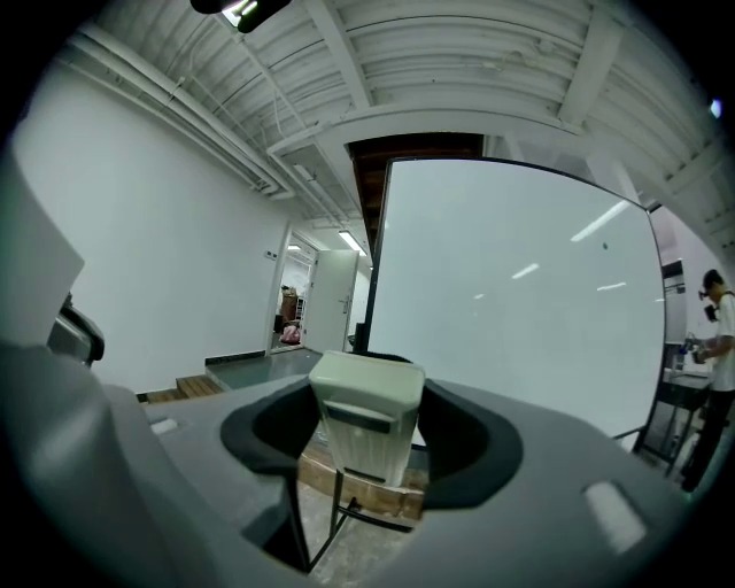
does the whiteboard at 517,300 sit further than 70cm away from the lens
No
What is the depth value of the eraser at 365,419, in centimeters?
7.0cm
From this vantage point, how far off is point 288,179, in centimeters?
190.6cm
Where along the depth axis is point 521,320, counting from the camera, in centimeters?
34.0cm
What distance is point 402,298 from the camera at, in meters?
0.443m
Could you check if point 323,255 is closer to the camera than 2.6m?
No
